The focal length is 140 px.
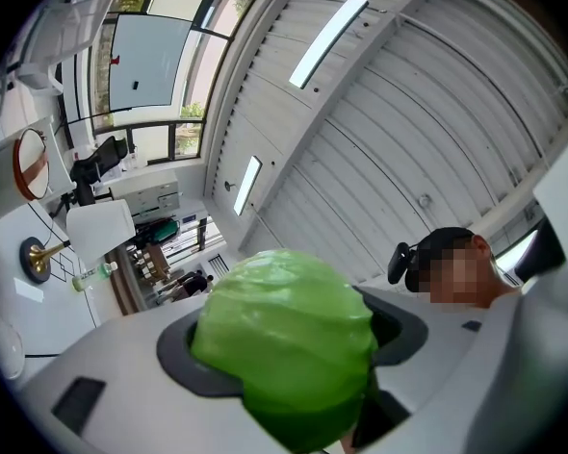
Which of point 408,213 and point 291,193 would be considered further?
point 291,193

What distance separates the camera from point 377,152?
3.743 feet

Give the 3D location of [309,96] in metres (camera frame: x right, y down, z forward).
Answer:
(0.262, -1.422, 1.241)

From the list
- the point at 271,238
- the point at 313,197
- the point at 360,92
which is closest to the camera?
the point at 360,92

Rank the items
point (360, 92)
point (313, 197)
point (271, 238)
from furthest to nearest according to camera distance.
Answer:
point (271, 238)
point (313, 197)
point (360, 92)

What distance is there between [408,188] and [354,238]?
0.802 meters

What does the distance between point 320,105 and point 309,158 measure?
1.958 ft

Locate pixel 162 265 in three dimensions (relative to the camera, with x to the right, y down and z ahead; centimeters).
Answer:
(-234.0, 76.5, 233.7)

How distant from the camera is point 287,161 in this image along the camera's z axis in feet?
5.406

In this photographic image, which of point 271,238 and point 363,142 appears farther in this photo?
point 271,238

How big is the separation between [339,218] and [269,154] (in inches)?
50.86

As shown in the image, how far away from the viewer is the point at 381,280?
4.776ft

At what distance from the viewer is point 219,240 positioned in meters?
3.864

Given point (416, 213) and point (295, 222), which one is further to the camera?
point (295, 222)

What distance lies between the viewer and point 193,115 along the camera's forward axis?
6.183ft

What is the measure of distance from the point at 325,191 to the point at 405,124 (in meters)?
1.082

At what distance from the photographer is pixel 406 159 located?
100.0 centimetres

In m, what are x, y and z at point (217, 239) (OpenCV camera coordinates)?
(-1.844, 0.366, 3.854)

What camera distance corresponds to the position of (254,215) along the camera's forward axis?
8.001 feet

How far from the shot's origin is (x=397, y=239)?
1.307 meters

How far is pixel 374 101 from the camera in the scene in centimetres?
95.0

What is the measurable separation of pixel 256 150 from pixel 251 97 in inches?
32.29

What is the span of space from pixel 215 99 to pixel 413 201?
308.2 centimetres
